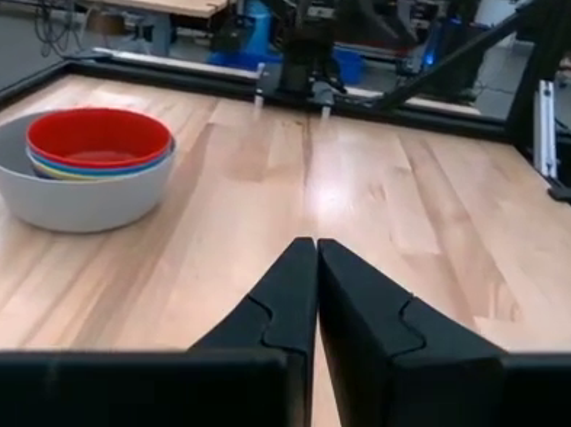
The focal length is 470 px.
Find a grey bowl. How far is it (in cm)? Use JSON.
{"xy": [74, 206], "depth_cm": 36.4}
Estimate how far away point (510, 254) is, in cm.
45.8
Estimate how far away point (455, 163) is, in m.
0.647
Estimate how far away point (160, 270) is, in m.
0.363
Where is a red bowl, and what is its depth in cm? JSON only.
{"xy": [84, 138], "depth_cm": 45.2}
